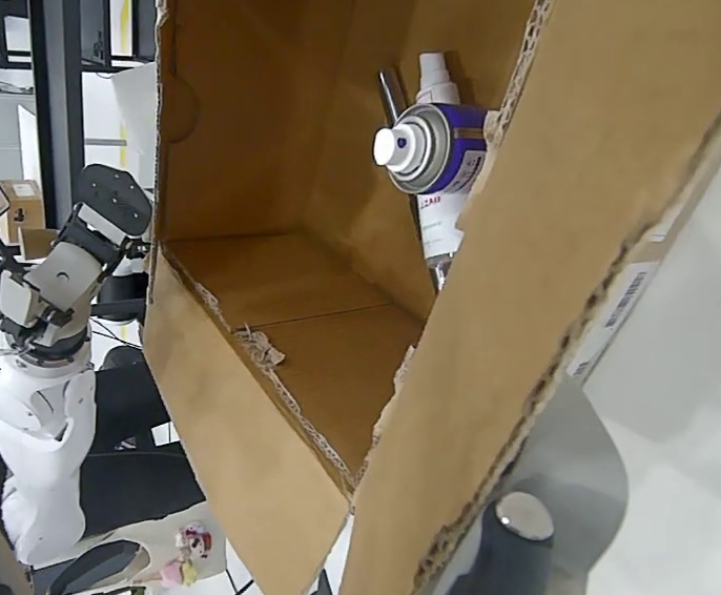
Estimate depth: the blue-and-silver spray can at pixel (432, 147). In centimeters, please. No need to be exact.
27
Estimate depth: the white bottle at pixel (440, 75). In centimeters, please. No need to be exact.
36
Estimate depth: the surface at (53, 451). In centimeters, please. No need to be exact.
46
Estimate depth: the surface at (244, 129). In centimeters, please. No need to be exact.
43
